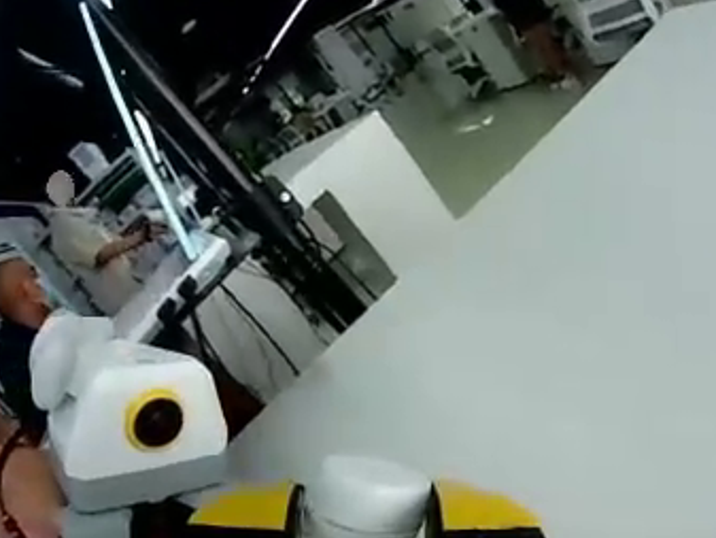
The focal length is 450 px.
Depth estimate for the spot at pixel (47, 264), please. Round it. ~3.6 m
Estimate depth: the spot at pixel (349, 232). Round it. ~1.9 m
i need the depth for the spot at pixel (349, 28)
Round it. ~4.7 m
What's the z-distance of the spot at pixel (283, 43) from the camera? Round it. ~4.7 m
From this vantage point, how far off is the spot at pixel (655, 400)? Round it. ~0.2 m
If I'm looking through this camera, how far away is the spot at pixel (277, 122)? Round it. ~5.0 m
